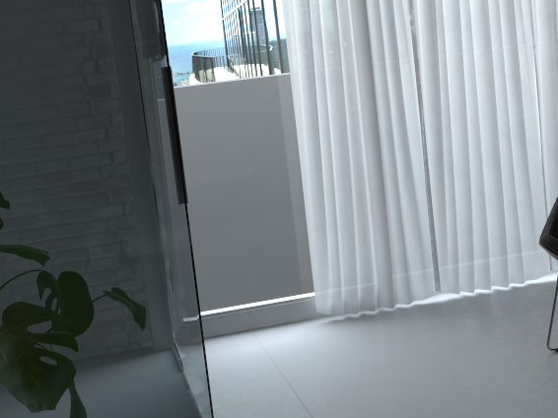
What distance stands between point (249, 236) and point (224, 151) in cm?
42

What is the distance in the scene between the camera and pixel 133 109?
268 cm

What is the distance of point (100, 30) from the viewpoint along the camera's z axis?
2.62 m

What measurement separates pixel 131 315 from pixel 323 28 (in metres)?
1.81

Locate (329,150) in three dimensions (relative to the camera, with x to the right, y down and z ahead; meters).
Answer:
(0.23, -0.27, 4.01)

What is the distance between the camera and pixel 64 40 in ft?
8.54

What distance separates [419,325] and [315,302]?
50 cm

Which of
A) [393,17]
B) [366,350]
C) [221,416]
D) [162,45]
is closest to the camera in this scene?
[162,45]

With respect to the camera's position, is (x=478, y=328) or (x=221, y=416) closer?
(x=221, y=416)

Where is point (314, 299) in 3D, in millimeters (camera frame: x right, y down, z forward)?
(172, 429, 4190)

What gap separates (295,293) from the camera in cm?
422

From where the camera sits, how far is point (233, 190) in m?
4.08

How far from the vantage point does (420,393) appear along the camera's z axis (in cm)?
319

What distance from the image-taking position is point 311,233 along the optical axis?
4.07 metres

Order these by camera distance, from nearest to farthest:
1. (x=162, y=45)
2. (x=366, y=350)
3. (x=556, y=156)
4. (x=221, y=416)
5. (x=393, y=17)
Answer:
(x=162, y=45), (x=221, y=416), (x=366, y=350), (x=393, y=17), (x=556, y=156)

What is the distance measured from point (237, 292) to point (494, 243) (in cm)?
129

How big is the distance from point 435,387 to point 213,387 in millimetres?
867

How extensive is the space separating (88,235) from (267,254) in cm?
156

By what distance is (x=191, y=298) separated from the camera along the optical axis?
9.22 ft

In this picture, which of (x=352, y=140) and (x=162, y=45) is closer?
(x=162, y=45)

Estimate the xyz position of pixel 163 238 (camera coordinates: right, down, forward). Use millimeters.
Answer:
(-367, 91, 2761)

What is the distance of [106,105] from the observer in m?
2.66
